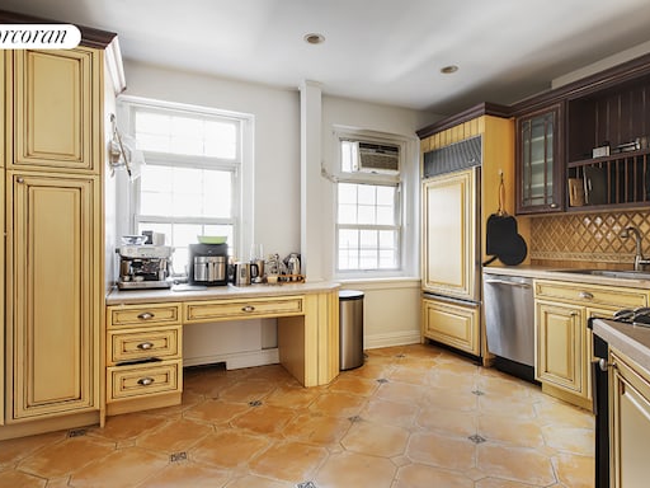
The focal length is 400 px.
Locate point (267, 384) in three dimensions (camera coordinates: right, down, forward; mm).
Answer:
(-457, 1127, 3259)

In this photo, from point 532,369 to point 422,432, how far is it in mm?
1297

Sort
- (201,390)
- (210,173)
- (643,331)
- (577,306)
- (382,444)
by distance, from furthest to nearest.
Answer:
1. (210,173)
2. (201,390)
3. (577,306)
4. (382,444)
5. (643,331)

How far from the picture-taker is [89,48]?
2552 millimetres

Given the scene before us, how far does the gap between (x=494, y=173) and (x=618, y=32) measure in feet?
4.28

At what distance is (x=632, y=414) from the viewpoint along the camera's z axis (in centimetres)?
97

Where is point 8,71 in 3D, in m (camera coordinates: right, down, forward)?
(-1.79, -0.98, 2.40)

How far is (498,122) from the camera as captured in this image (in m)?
3.53

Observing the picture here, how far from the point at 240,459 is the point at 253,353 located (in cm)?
163

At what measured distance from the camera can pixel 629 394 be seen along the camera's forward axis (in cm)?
100

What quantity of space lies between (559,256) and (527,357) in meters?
1.01

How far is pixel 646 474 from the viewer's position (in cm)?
90

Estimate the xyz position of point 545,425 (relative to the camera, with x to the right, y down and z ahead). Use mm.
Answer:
(1359, 1115, 2395)

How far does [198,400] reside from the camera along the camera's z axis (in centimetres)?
295

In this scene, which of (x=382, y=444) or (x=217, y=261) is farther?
(x=217, y=261)

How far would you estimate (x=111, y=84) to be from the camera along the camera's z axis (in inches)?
118

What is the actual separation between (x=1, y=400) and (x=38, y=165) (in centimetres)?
136

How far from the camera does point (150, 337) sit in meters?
2.71

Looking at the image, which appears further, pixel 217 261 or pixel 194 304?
pixel 217 261

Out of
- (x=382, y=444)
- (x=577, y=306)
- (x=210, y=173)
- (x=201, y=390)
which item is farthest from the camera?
(x=210, y=173)

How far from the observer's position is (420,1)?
8.07 feet

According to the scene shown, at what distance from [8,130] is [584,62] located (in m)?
4.09

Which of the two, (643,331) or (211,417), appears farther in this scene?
(211,417)
